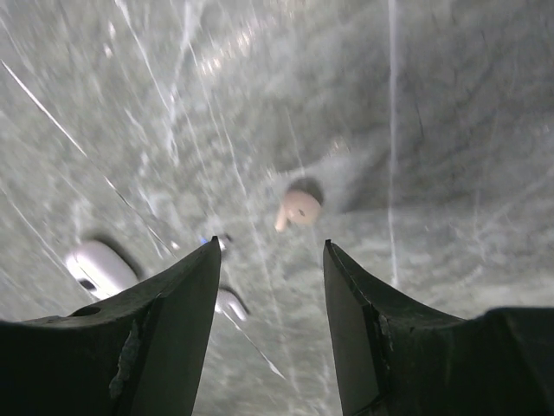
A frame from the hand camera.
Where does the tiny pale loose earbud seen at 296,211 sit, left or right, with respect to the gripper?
right
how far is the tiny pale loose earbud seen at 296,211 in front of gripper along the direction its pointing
0.027 metres
